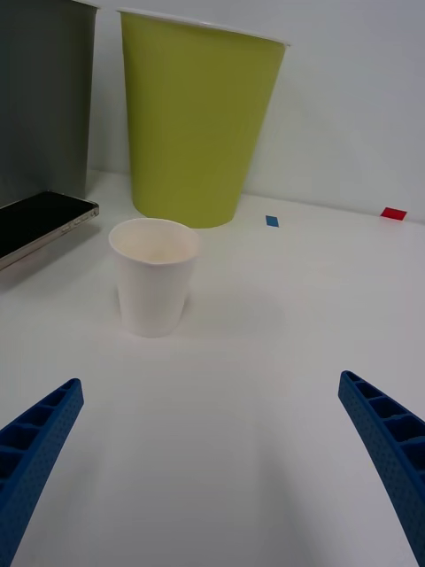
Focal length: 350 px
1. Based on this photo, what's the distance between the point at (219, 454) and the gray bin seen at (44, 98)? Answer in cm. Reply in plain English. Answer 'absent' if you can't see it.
roughly 38 cm
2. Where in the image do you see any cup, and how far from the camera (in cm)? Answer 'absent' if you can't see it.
(152, 275), 25 cm
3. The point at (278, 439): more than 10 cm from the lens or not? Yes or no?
yes
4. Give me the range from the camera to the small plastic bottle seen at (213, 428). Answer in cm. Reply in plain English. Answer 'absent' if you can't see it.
absent
